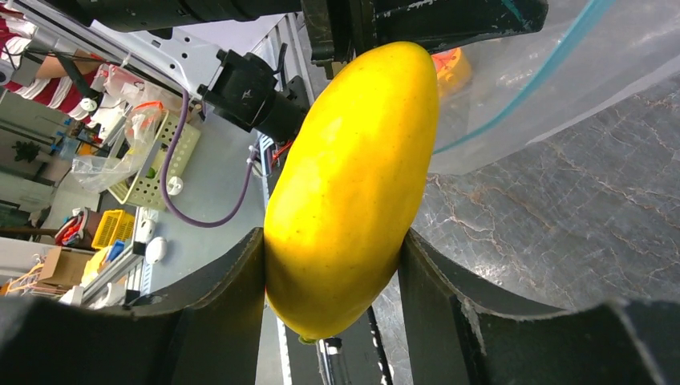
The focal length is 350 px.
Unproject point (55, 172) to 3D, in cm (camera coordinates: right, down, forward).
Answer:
(-399.9, -30.6, 485.9)

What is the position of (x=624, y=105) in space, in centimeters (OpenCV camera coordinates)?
(21.7, -6.7, 26.1)

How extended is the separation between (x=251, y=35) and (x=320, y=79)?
280 millimetres

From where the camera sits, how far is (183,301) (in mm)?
70

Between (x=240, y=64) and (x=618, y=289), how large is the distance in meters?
0.416

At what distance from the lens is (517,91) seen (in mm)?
321

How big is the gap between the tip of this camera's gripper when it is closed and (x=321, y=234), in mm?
38

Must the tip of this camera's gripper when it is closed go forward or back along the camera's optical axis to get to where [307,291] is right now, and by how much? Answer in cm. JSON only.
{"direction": "back", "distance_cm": 3.1}

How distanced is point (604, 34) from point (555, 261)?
0.198m

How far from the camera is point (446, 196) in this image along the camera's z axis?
1.087 feet

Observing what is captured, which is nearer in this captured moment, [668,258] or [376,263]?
[376,263]

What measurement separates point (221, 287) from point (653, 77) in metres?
0.331

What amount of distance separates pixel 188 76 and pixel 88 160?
40.7 centimetres

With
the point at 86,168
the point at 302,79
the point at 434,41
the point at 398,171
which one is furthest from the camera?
the point at 86,168

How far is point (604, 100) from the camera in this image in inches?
10.67

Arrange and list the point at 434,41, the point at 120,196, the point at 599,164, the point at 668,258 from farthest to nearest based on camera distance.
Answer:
the point at 120,196, the point at 599,164, the point at 668,258, the point at 434,41

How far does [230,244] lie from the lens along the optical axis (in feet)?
1.761

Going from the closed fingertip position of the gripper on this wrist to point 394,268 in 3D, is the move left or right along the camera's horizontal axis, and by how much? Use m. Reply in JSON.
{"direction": "right", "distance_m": 0.023}

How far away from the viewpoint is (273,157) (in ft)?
1.736

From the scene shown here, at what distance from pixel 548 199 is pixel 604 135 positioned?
0.062 meters

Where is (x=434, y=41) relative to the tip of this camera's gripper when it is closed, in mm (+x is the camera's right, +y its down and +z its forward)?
(47, -89, 15)

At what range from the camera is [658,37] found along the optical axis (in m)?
0.262

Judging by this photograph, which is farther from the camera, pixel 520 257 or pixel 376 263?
pixel 520 257

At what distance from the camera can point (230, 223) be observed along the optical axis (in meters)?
0.556

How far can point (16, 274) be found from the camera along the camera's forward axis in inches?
113.68

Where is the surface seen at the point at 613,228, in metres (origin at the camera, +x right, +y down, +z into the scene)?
(0.192, 0.025, 0.239)

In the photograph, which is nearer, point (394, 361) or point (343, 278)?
point (343, 278)
